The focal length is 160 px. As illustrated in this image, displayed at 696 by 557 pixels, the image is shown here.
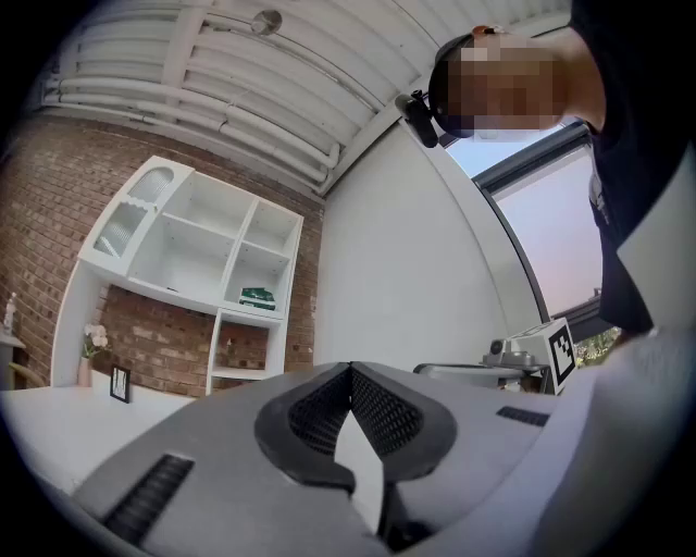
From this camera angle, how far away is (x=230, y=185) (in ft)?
2.388

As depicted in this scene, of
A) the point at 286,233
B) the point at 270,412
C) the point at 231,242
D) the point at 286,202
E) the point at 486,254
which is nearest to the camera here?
the point at 270,412

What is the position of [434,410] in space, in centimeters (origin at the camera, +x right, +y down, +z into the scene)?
(3.0, 4.7, 4.5)

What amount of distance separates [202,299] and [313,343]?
0.760m

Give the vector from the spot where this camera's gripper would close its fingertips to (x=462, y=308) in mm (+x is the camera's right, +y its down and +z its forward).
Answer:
(373, 48, 375)

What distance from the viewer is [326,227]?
1.476 m

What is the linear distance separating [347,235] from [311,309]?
60.4 centimetres

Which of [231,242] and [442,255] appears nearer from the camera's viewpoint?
[442,255]

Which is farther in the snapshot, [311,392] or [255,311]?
[255,311]

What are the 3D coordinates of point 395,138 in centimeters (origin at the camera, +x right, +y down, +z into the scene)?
(36.8, -112.8, 106.3)

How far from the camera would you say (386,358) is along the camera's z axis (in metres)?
0.655

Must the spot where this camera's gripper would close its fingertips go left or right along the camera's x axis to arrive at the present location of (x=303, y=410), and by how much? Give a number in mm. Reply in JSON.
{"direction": "left", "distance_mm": 28}

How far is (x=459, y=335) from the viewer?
1.532 ft

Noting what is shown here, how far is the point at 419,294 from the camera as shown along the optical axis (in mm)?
628

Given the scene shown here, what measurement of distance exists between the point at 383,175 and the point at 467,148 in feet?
2.397

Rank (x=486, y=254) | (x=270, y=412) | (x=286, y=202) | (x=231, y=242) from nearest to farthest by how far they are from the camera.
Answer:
1. (x=270, y=412)
2. (x=486, y=254)
3. (x=231, y=242)
4. (x=286, y=202)

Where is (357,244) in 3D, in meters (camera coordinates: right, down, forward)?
(0.049, -0.219, 1.039)

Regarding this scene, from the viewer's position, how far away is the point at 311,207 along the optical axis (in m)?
1.577

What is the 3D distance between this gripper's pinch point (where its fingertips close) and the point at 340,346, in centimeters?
84.6

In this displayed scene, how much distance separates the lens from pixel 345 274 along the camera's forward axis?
104.8 centimetres

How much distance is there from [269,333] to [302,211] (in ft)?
3.743

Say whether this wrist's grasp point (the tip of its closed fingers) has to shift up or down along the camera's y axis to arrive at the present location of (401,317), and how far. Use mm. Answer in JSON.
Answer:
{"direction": "down", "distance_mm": 110}

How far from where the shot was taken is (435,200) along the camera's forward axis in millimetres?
672

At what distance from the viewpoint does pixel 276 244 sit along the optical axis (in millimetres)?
1085

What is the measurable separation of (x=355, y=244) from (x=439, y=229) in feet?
1.822

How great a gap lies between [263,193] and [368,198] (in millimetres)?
913

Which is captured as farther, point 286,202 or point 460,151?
point 286,202
